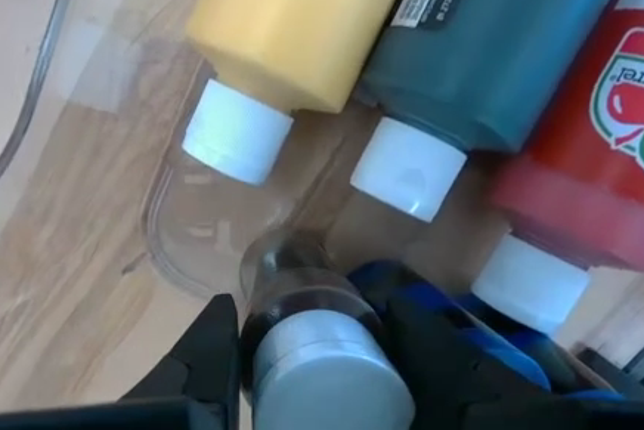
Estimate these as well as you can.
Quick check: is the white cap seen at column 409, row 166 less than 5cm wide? yes
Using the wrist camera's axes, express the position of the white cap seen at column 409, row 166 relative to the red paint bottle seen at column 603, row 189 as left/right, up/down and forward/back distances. left: 4.6cm / up: 0.7cm / forward: 1.0cm
